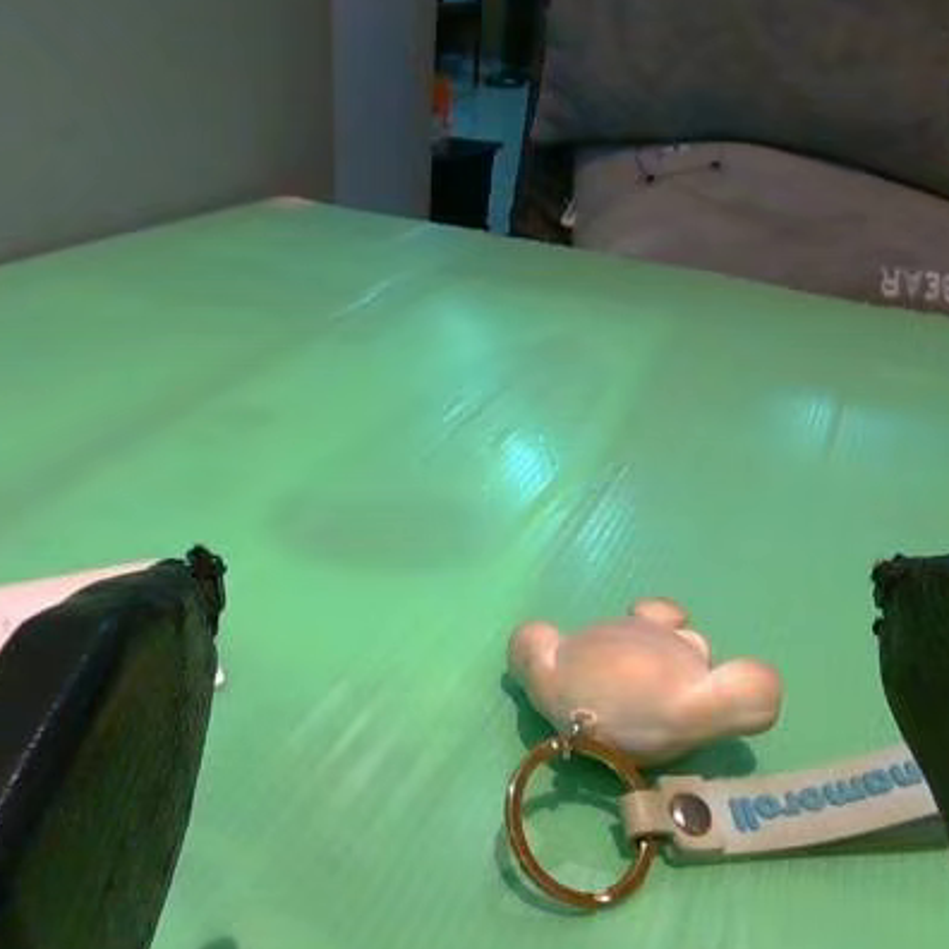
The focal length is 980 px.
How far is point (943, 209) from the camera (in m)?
0.830
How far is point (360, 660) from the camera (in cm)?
22.5
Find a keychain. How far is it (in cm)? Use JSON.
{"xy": [633, 693], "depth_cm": 18.3}
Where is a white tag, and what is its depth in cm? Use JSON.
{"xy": [868, 794], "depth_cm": 18.4}
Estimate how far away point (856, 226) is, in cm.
81.0
